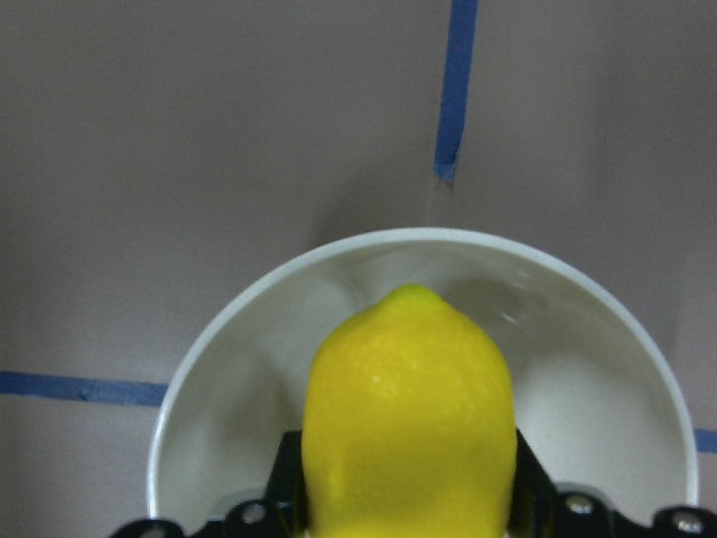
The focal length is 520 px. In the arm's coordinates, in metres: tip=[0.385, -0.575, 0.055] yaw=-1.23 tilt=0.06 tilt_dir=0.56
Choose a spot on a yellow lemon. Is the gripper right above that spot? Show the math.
Yellow lemon: pixel (411, 426)
Spot straight below the gripper: (399, 458)
Error right in the image ≈ 0.000 m
Error up in the image ≈ 0.022 m
Image right, in the arm's axes = (cos(yaw), sin(yaw)) = (cos(-1.23), sin(-1.23)) = (0.334, -0.942)
Image up, in the arm's axes = (-sin(yaw), cos(yaw)) = (0.942, 0.334)
Move = error right × image right + error up × image up = 0.000 × (0.334, -0.942) + 0.022 × (0.942, 0.334) = (0.021, 0.007) m
New position = tip + move = (0.385, -0.575) + (0.021, 0.007) = (0.406, -0.568) m
Distance to move = √(0.021² + 0.007²) = 0.022 m
Lined up (within 0.02 m)? 0.022 ≥ 0.02, so no
